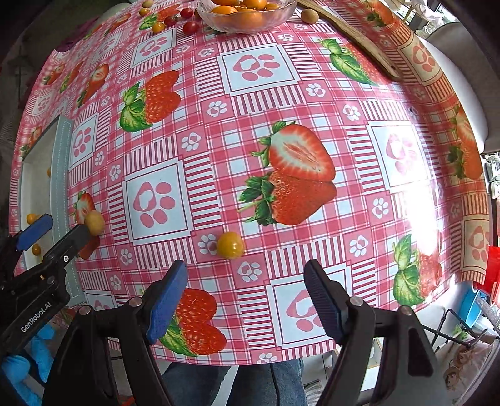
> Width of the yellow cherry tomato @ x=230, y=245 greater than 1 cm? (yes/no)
yes
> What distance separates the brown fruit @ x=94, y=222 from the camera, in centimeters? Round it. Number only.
16
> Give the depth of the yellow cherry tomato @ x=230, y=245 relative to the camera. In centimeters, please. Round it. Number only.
14
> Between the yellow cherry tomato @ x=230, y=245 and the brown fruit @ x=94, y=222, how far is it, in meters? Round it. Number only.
0.15
